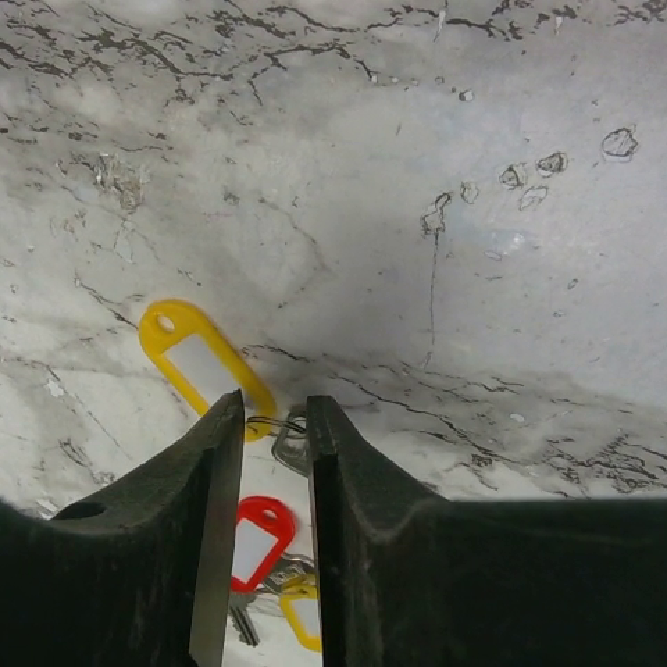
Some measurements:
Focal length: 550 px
> Does the yellow-tagged key @ 181,341 fall inside the right half of the frame?
no
> Ranking the objects by how close they appear to the image's bottom edge, closest first, does the bare key @ 239,600 rank above the yellow-tagged key @ 181,341?
yes
